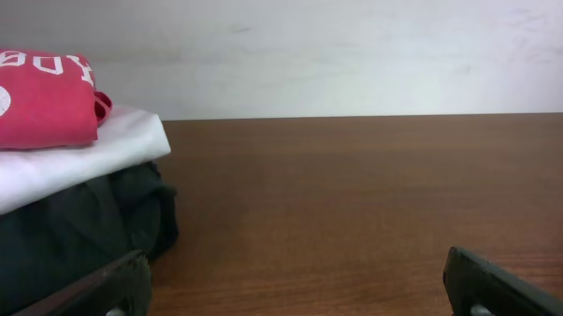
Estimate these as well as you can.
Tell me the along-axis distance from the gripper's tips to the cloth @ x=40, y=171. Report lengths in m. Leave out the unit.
0.107

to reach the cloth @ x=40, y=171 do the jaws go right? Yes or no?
no

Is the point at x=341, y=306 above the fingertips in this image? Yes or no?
no

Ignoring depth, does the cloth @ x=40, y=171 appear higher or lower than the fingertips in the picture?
higher

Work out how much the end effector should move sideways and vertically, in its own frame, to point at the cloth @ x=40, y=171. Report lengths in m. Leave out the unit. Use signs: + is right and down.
-0.175, 0.026

